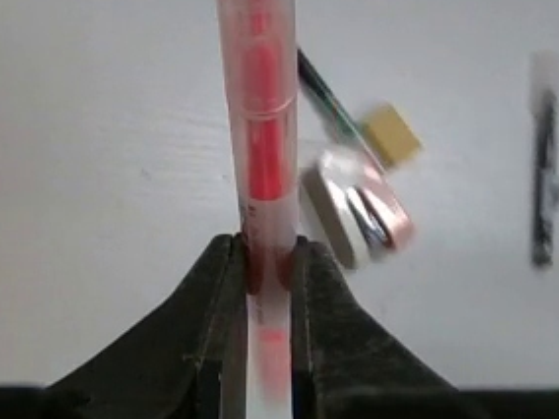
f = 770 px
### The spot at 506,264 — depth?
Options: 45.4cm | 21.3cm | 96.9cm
45.4cm

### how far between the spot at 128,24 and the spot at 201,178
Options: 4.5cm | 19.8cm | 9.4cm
9.4cm

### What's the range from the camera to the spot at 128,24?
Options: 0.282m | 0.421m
0.421m

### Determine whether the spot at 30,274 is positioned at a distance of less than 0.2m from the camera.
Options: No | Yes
No

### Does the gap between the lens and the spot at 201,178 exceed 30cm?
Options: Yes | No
Yes

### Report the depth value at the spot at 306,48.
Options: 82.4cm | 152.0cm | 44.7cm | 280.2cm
44.7cm

